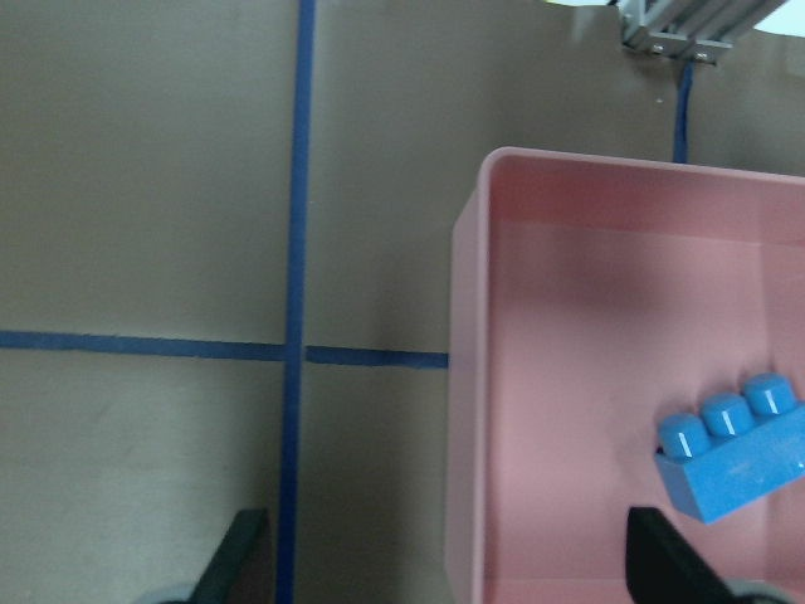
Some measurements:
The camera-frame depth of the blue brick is 13.5 inches.
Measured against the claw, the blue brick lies right.
